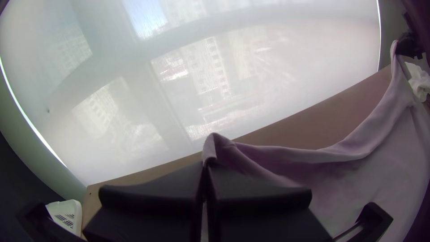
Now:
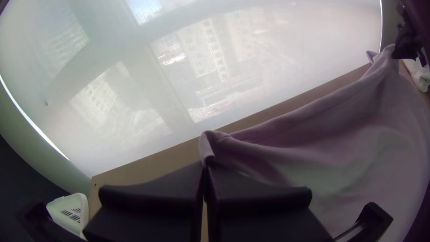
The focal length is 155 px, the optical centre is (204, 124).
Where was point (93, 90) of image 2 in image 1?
[95, 101]
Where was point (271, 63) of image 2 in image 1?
[272, 82]
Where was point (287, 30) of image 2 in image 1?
[289, 48]
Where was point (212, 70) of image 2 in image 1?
[214, 87]
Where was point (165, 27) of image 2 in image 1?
[169, 43]
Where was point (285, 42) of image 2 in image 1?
[287, 60]
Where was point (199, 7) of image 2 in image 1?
[202, 24]
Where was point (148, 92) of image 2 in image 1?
[150, 107]
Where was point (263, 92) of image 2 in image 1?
[264, 110]
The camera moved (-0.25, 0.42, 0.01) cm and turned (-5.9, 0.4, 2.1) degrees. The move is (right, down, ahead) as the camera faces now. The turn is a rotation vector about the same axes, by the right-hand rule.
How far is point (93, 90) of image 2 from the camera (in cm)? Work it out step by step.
In image 1: (95, 101)
Lens distortion: too large to triangulate
Depth by eye ~ 36.3 cm
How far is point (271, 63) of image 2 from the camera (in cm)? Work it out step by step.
In image 1: (272, 82)
Lens distortion: too large to triangulate
Depth by eye ~ 44.2 cm
